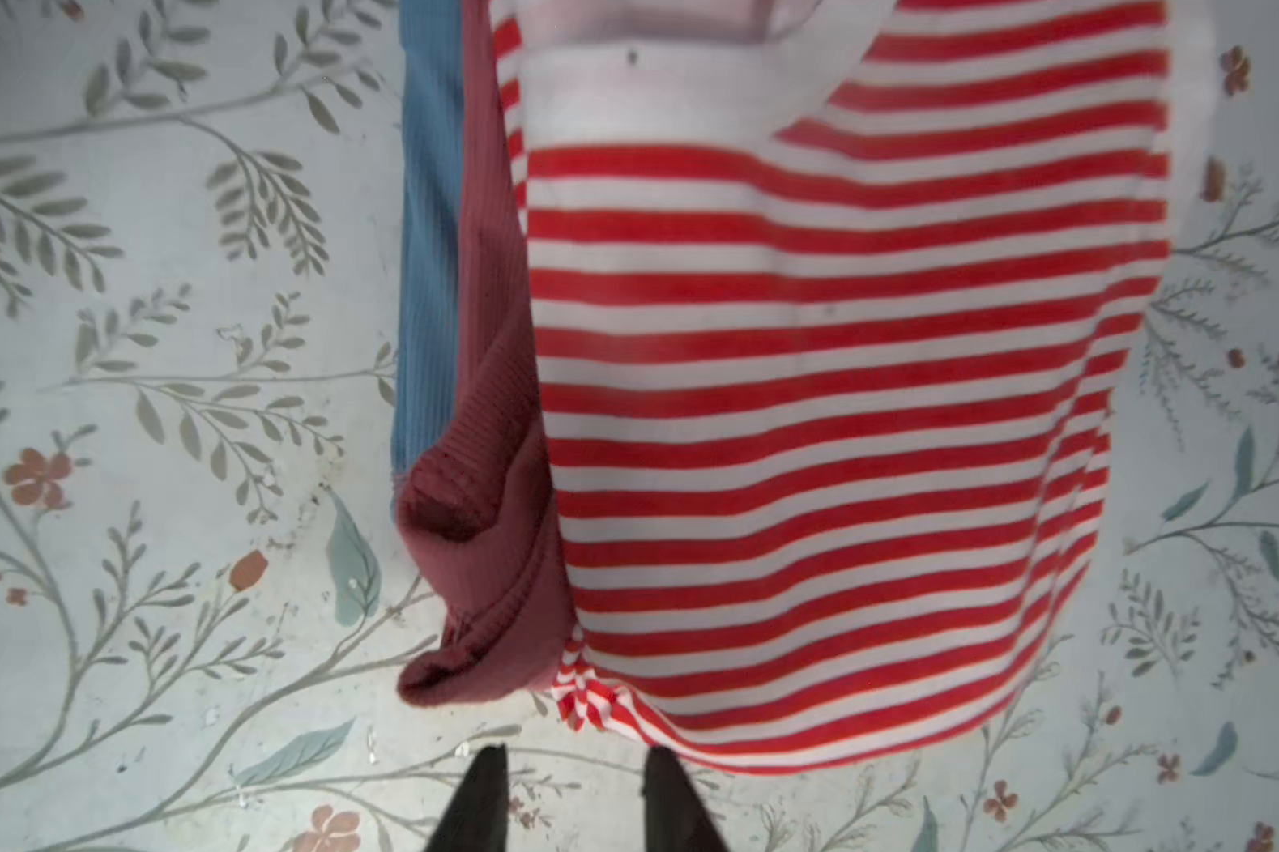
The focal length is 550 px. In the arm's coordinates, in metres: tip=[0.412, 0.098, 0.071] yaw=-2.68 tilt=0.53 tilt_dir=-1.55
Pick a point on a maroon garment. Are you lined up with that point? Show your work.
Maroon garment: pixel (486, 496)
Spot straight below the gripper: (535, 664)
Offset right in the picture: about -0.016 m
Offset up in the picture: about 0.046 m
Picture right, in the arm's axes = (cos(yaw), sin(yaw)) = (cos(-2.68), sin(-2.68)) = (-0.895, -0.445)
Picture up, in the arm's axes = (-sin(yaw), cos(yaw)) = (0.445, -0.895)
Move = offset right * picture right + offset up * picture up = -0.016 * (-0.895, -0.445) + 0.046 * (0.445, -0.895) = (0.035, -0.034) m
New position = tip + move = (0.412, 0.098) + (0.035, -0.034) = (0.447, 0.064) m
Distance to move = sqrt(0.035^2 + (-0.034)^2) = 0.049 m
Lined up (within 0.02 m)? 0.049 >= 0.02, so no
